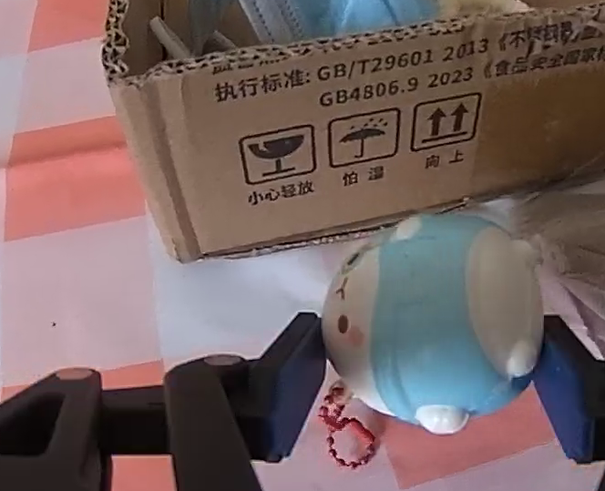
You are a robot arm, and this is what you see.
From the camera's viewpoint, is point [127, 375] closer in than point [128, 420]?
Answer:
No
For this image, determine the depth of point [1, 434]. I need it in centimetres. Just the number.
Answer:
8.5
Point [492, 421] — depth? I need it in centimetres. Just the number.
Answer:
18.2
Estimate depth: point [92, 408]. I need it in centimetres. Just the number.
Answer:
9.0
